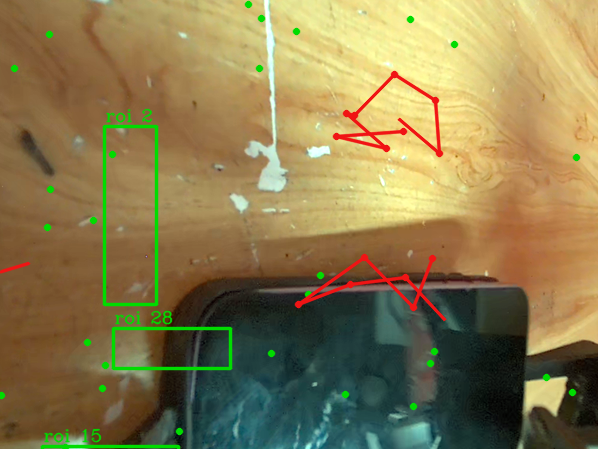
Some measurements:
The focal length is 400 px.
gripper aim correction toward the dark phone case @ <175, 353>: Left: 3.9 centimetres, up: 1.5 centimetres
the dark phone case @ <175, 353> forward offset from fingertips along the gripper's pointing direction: 0.9 centimetres
